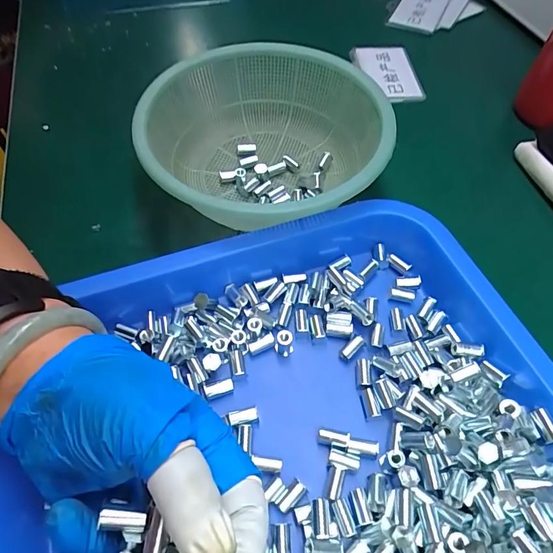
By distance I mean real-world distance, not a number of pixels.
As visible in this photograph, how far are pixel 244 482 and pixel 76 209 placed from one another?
86.2cm

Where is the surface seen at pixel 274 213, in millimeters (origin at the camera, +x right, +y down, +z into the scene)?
(-1, -39, 257)

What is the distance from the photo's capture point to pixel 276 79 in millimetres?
384

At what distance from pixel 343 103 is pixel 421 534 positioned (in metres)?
0.319

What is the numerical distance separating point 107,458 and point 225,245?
15.7 centimetres

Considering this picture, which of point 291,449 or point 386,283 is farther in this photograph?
point 386,283

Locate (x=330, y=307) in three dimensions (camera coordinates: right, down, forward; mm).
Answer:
(34, 20, 268)

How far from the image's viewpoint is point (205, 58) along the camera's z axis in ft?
1.187

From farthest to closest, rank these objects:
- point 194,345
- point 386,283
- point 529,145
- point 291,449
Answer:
point 529,145 > point 386,283 > point 194,345 > point 291,449

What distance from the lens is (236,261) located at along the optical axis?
281 mm

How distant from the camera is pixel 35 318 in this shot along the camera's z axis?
180 millimetres

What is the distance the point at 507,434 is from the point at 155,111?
1.038 ft

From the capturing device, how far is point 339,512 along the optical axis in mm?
210

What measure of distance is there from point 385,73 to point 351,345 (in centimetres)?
33.4

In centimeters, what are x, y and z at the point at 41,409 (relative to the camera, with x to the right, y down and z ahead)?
(-9.1, 5.1, 16.2)

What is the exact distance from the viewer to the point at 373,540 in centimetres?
20.2

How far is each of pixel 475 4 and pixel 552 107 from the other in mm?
271

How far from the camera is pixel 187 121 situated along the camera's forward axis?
1.160 ft

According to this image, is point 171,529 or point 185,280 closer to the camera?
point 171,529

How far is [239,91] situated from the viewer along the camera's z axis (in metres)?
0.414

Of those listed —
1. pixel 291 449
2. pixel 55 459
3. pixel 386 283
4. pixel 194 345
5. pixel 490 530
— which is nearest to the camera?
pixel 55 459

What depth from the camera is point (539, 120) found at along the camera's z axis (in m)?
0.372

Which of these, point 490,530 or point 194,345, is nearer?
point 490,530
